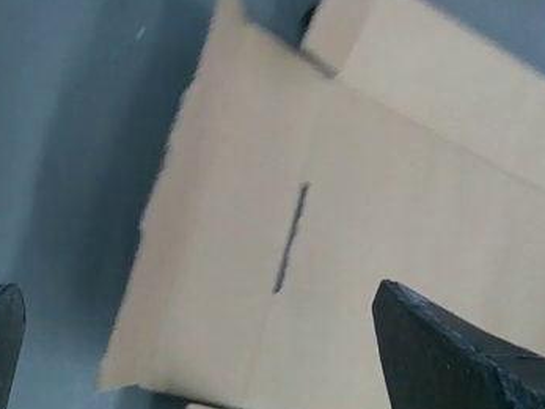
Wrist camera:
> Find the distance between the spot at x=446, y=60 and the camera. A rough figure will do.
~385mm
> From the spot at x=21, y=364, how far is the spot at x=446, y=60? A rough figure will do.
~294mm
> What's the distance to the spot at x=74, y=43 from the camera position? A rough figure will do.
~266mm
